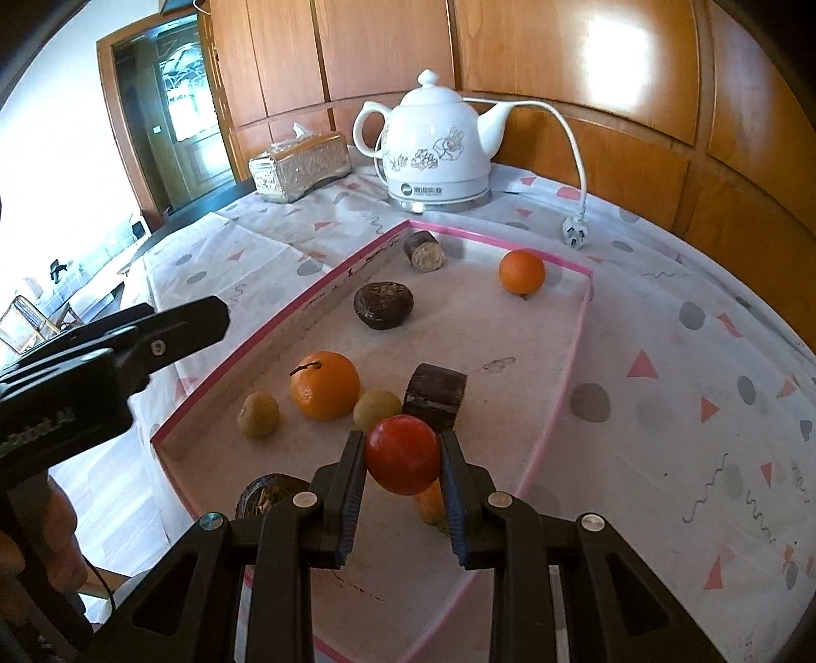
Relative to the dark round fruit at (381,305), does the red tomato at (403,461) belong to the background or the foreground of the shot? Answer: the foreground
Seen from the camera, is the motion left or right when the hand shifts sideways from where the dark round fruit at (381,305) is to where the round red-orange fruit at (523,272) is? Answer: right
Suppose a depth-based mist overlay is applied to the picture. Which of the red tomato at (403,461) or the dark round fruit at (381,305) would be hidden less by the mist? Answer: the red tomato
